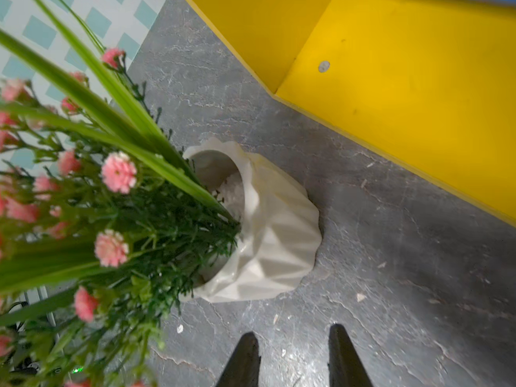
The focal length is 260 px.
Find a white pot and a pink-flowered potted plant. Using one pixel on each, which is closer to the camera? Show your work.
White pot: at (271, 260), depth ≈ 14.4 cm
Pink-flowered potted plant: at (109, 222), depth ≈ 8.1 cm
Depths: 8.1 < 14.4
Closer: pink-flowered potted plant
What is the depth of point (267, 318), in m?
0.200
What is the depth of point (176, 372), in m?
0.230
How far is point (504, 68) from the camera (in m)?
0.152
